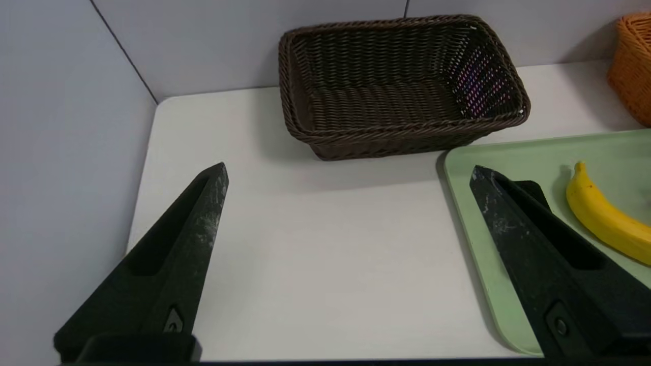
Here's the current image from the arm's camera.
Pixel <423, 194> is 0.0 centimetres above the table.
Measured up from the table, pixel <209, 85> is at 1.5 centimetres.
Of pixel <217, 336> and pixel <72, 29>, pixel <72, 29> is higher.
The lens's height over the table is 39.0 centimetres.
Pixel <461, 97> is 2.3 centimetres above the table.
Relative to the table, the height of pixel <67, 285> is 6.6 centimetres.
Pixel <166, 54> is 8.1 centimetres above the table.
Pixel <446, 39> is 8.4 centimetres above the table.
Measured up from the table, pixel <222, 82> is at 1.8 centimetres.
